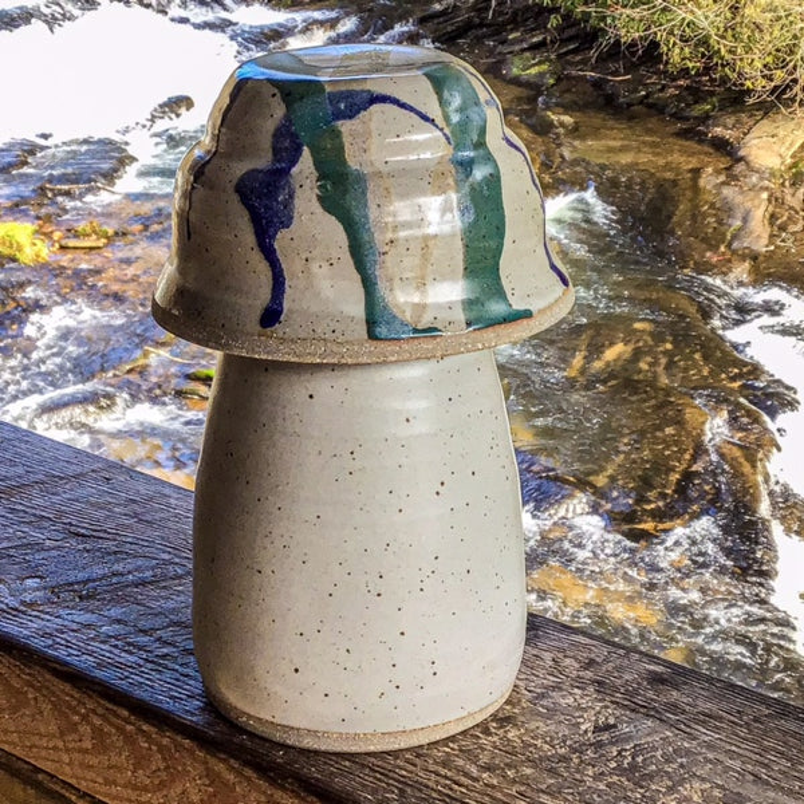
> Roughly how long would you say the unglazed clay rim located at (x=365, y=347) is? (in centimeters) Return JSON.
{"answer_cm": 14.3}
> Does the mushroom-shaped lid located at (x=358, y=213) surpass 6 centimeters in width? Return JSON.
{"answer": true}
> What is the depth value of the mushroom-shaped lid located at (x=358, y=213)? (in centimeters) Return JSON.
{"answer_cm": 66.0}
> What's the spatial distance between the ceramic mushroom jar located at (x=357, y=394) and the mushroom-shaped lid located at (x=358, y=213)? (in centimeters) Return JSON.
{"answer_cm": 6.9}
